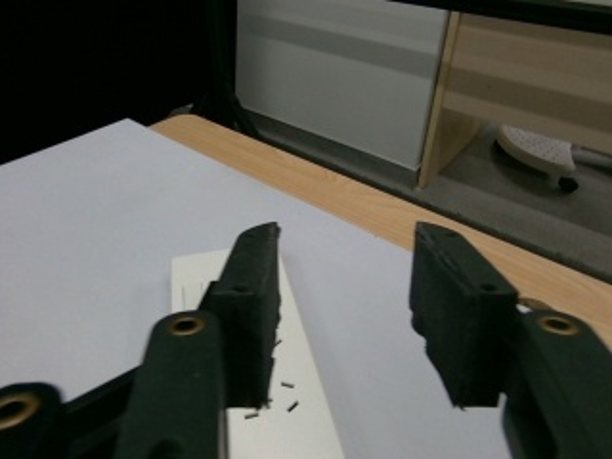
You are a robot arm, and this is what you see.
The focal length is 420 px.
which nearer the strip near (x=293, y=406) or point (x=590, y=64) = strip near (x=293, y=406)
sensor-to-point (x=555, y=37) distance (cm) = 110.1
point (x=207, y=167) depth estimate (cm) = 48.7
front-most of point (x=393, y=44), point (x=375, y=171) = point (x=393, y=44)
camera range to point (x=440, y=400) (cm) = 26.1
